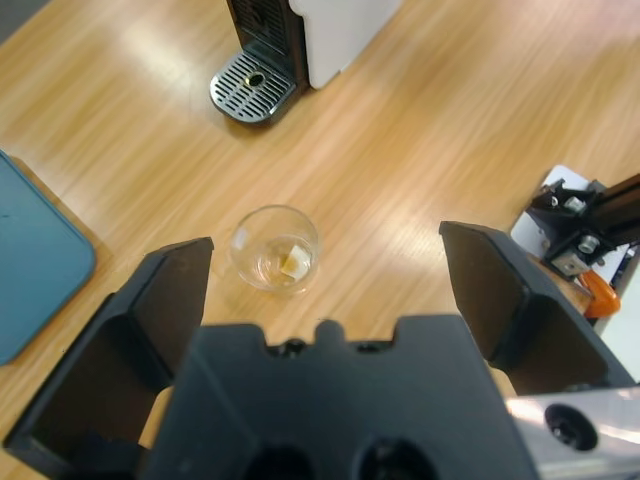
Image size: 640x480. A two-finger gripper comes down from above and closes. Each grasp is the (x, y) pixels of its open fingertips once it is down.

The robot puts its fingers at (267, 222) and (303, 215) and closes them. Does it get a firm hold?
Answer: No

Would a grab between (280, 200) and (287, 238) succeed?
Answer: Yes

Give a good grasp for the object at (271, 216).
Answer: [[230, 232], [315, 210]]

